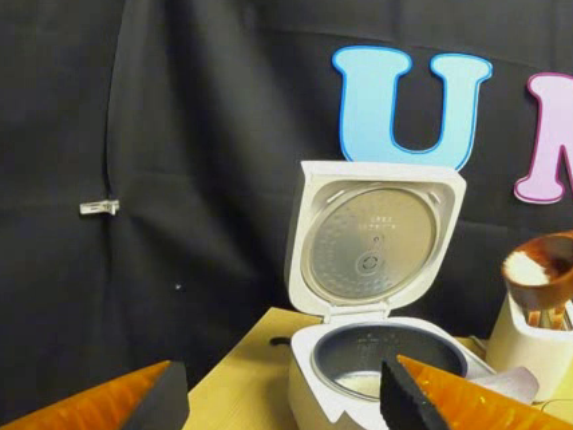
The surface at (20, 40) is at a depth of 613 mm.
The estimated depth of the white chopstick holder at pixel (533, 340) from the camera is 551 mm.
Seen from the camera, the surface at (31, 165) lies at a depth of 715 mm.
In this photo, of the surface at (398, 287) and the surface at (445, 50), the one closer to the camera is the surface at (398, 287).
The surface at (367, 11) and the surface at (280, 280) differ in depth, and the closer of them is the surface at (367, 11).
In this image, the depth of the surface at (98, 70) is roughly 833 mm.
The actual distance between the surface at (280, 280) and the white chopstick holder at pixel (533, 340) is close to 570 mm.
